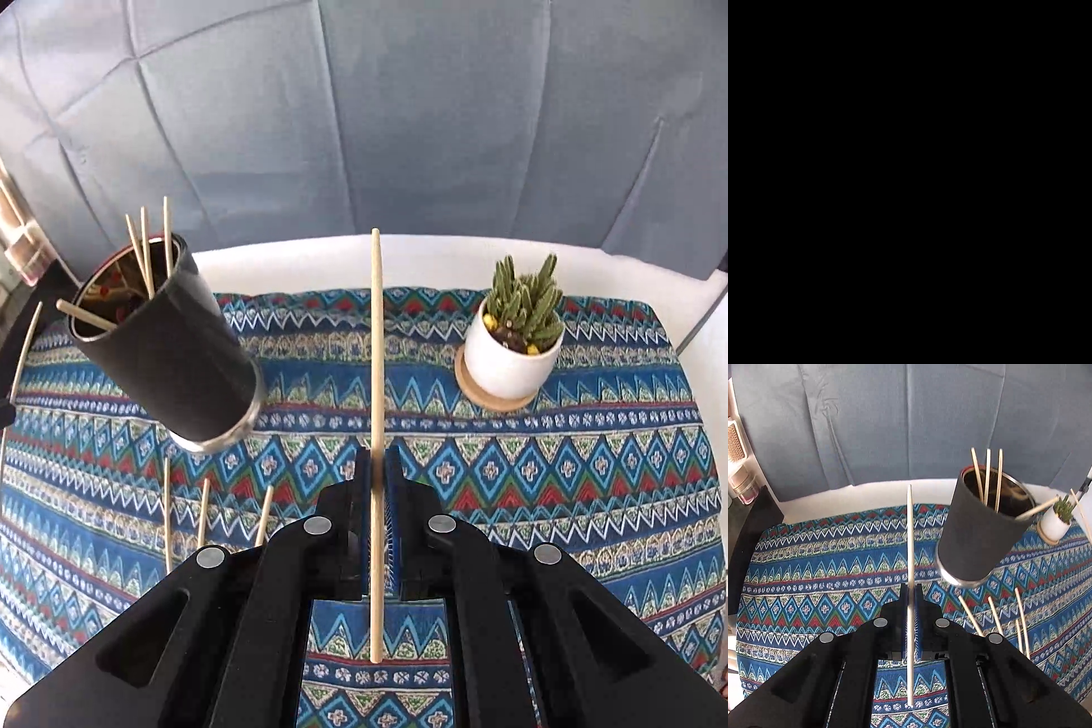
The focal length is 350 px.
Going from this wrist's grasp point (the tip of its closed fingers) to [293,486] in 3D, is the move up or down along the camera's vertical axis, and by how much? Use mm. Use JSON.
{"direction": "down", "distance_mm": 62}

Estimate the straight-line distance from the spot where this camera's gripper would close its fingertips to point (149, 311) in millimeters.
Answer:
154

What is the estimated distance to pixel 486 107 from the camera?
0.854 ft

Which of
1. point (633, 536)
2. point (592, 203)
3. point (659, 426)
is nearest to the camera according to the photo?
point (633, 536)

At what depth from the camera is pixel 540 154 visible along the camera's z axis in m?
0.292

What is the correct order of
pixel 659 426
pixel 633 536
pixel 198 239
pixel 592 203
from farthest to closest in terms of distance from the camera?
pixel 198 239
pixel 592 203
pixel 659 426
pixel 633 536

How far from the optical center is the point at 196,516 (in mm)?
256

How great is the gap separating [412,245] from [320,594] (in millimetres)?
423

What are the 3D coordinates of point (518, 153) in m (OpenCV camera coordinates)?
(0.167, -0.231, 0.297)

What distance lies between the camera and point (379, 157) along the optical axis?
32.8cm

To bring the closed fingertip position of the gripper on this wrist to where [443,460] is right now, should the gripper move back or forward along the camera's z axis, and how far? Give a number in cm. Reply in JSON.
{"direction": "forward", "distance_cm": 13.3}

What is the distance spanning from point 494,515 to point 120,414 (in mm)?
397

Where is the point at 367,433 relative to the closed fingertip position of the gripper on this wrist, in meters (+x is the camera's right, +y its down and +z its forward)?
(0.001, 0.017, 0.147)

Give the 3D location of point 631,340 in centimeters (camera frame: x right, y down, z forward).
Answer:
(31.2, -3.0, 31.2)

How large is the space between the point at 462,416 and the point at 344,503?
0.707ft

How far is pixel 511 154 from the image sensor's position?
300 millimetres

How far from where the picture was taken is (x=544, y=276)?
225 mm

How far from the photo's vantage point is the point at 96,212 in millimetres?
382

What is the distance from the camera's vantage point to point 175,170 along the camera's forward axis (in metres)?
0.339

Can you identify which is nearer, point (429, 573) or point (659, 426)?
point (429, 573)

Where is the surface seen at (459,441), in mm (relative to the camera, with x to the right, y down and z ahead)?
(77, 62, 266)

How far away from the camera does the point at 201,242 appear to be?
1.462ft

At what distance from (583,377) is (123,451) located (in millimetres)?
482

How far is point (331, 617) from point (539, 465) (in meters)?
0.205

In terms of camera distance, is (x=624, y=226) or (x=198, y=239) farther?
(x=198, y=239)

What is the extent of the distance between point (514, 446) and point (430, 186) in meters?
0.292

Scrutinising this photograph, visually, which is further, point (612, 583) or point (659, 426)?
point (659, 426)
